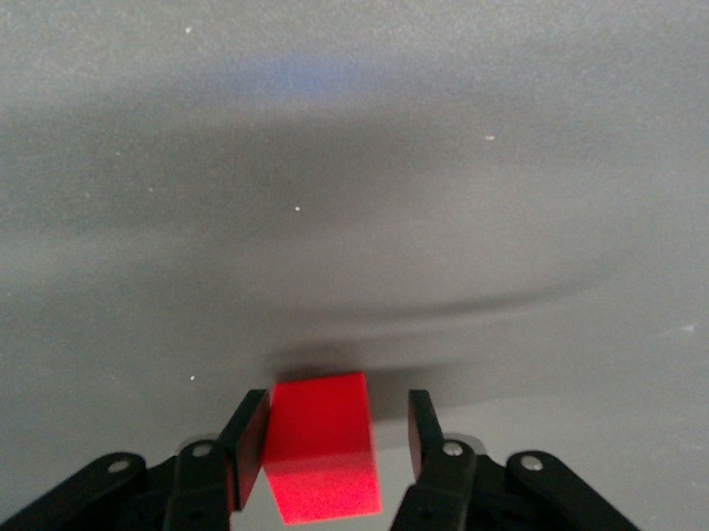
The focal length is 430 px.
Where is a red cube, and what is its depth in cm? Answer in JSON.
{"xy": [318, 454], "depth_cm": 12.9}
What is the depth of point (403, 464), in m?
0.18
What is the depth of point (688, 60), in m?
0.12
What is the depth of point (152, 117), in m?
0.11
